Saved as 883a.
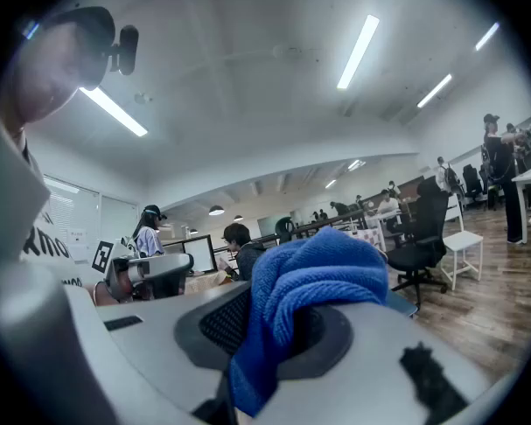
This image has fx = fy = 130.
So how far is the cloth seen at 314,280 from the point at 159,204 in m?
3.33 m
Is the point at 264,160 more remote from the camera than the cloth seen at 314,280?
yes
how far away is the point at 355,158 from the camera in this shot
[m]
2.59 m
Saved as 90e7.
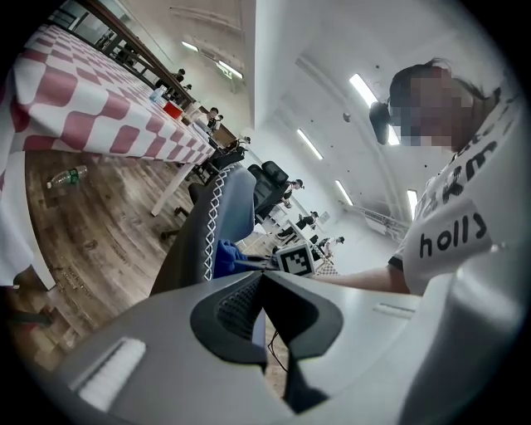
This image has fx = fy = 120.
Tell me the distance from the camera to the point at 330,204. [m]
5.47 m
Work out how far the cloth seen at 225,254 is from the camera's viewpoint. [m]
0.26 m
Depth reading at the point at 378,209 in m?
3.70 m
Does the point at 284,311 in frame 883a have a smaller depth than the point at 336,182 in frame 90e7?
yes
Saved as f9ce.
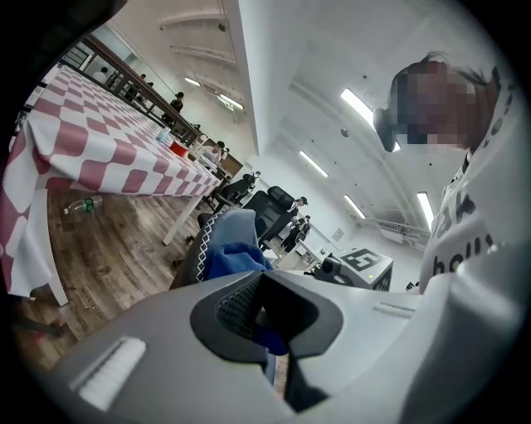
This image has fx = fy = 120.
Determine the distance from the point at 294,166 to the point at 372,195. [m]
3.14 m
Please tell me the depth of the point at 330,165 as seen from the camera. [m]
4.02 m
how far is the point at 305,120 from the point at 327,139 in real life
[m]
0.87 m
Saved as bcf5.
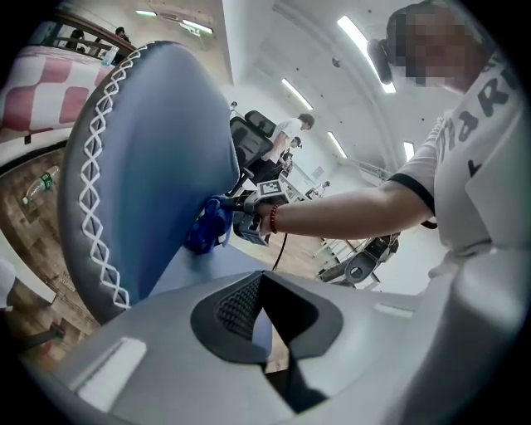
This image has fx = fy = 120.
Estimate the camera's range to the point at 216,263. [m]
0.42 m
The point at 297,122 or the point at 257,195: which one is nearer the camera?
the point at 257,195
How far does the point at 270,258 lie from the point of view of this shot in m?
1.47 m
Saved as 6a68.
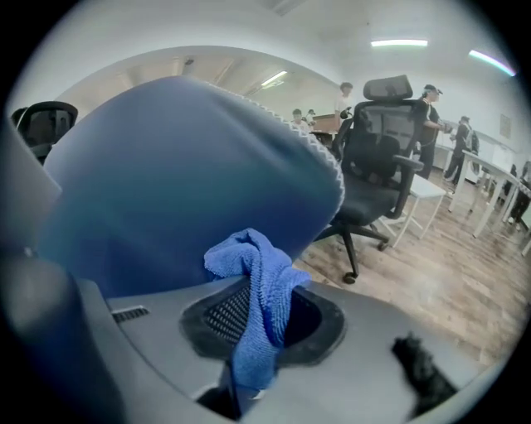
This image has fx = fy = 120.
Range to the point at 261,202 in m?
0.13 m
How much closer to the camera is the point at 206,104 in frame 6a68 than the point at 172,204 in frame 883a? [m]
2.32 m
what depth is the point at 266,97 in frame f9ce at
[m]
2.15 m
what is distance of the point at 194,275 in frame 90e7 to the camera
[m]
0.10 m
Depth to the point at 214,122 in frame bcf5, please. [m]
0.20 m
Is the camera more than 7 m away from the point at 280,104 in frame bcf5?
no
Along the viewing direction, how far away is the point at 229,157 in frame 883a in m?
2.55 m
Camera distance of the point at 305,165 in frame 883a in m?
2.53 m
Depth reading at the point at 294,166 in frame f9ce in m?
4.95 m
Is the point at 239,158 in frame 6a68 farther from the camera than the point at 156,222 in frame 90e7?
no
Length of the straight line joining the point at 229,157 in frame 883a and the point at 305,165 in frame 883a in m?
1.56 m
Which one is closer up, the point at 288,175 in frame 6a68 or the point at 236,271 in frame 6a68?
the point at 236,271 in frame 6a68
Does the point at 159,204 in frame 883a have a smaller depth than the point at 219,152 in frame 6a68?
no
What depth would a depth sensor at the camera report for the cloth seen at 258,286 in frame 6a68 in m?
0.09 m
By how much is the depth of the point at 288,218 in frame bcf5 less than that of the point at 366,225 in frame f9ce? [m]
4.53 m
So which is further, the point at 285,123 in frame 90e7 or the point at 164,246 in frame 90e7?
the point at 285,123 in frame 90e7
